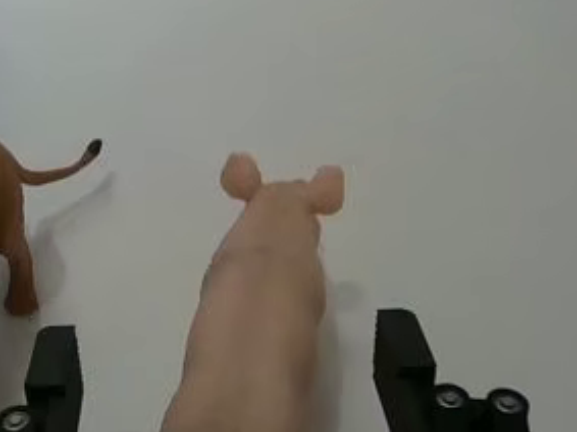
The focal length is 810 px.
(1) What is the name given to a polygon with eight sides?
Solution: An octagon.
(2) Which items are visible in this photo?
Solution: A pink pig figure, part of a brown animal figure, and two black gripper jaws.
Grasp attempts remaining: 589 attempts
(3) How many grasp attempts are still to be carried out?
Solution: There are 589 grasp attempts remaining.
(4) What is the true 3D distance from the pink pig @ 268,263 to the point at 573,382 (inches)? Round it. Return JSON.
Solution: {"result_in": 3}
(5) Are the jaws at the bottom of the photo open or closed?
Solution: The jaws are open, with a wide gap between them.
(6) Tell me the distance from the camera to the point at 164,19. In inches, please. Round it. Return JSON.
Solution: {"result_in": 12}
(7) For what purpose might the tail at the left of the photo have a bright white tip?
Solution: The tip is dark, not white.
